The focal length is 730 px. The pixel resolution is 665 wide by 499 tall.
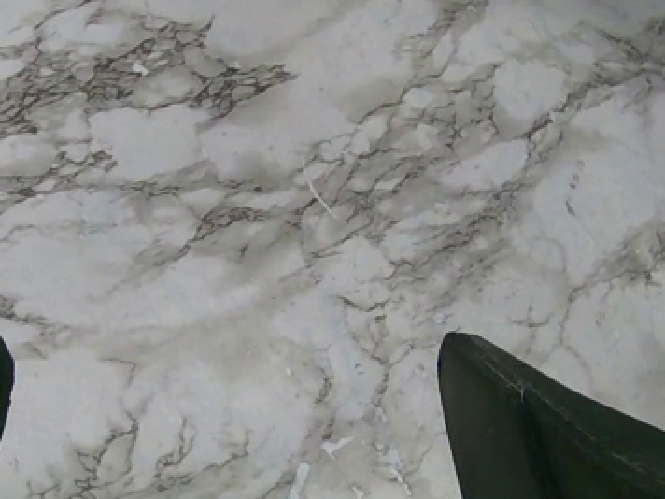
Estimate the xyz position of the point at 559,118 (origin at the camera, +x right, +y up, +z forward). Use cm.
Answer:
(15.2, 8.8, 51.2)

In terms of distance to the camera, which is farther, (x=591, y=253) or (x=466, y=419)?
(x=591, y=253)

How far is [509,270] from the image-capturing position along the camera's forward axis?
456 millimetres

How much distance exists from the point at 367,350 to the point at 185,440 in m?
0.11

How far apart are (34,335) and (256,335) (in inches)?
4.30

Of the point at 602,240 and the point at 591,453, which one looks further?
the point at 602,240

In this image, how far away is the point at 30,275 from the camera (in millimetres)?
332

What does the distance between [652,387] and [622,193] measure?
13.1 centimetres

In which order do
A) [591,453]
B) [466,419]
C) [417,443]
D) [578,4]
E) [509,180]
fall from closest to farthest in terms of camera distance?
[591,453]
[466,419]
[417,443]
[509,180]
[578,4]

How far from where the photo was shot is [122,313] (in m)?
0.35

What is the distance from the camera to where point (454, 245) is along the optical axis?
443 millimetres

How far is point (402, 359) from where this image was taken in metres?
0.41

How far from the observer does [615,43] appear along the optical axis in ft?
1.83

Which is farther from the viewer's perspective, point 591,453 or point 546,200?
point 546,200

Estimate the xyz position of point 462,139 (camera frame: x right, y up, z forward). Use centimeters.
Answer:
(8.0, 6.9, 47.0)

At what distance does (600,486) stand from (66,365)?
287 millimetres

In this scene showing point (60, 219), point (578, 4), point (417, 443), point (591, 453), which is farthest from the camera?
point (578, 4)

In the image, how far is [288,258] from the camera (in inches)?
15.47

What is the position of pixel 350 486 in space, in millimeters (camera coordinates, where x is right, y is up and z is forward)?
(8, -120, 372)

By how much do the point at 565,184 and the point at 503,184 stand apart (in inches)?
1.99

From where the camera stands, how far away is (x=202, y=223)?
14.85 inches

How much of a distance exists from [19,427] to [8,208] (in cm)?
10.3

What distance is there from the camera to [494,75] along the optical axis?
497 millimetres
